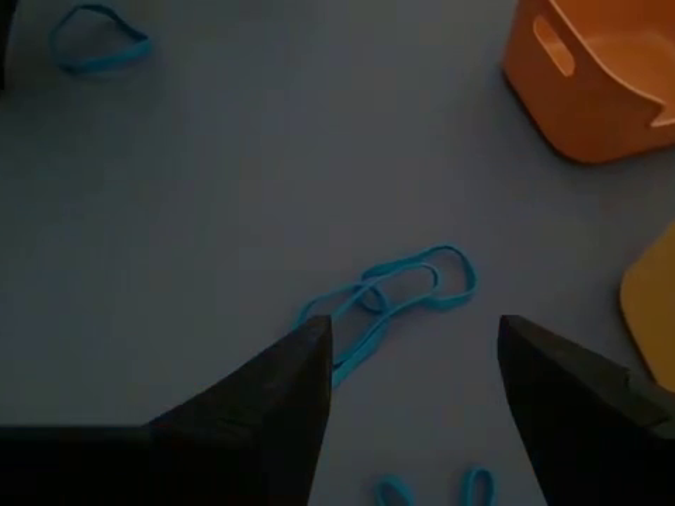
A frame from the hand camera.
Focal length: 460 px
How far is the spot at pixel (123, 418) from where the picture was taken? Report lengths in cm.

21.6 cm.

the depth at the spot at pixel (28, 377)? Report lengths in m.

0.222 m.

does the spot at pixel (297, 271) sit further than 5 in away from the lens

Yep.

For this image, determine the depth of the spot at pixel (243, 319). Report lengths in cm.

24.2 cm.

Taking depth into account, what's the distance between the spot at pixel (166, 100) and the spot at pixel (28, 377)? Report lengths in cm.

17.8 cm.

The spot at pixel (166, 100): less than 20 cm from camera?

Nope.

